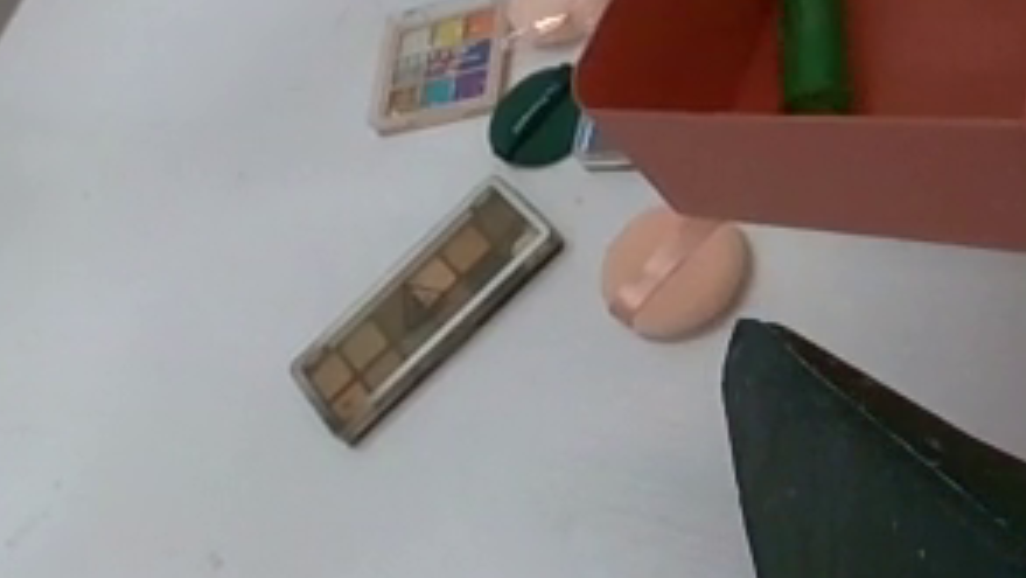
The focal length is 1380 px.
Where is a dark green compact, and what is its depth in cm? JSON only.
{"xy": [534, 124], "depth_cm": 62.8}
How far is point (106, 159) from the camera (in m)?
0.800
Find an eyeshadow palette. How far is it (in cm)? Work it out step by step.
Pixel: (477, 257)
Edge pixels: (320, 407), (532, 208)
Apparent size = sqrt((532 - 320)^2 + (407 - 208)^2) = 291 px
Real size: about 12.8 cm
Distance from the camera = focal length * real size / apparent size = 1380 * 12.8 / 291 = 60.7 cm
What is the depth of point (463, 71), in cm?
67.4
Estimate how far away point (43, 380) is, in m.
0.728
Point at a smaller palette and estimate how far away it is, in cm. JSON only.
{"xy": [439, 47], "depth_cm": 69.3}
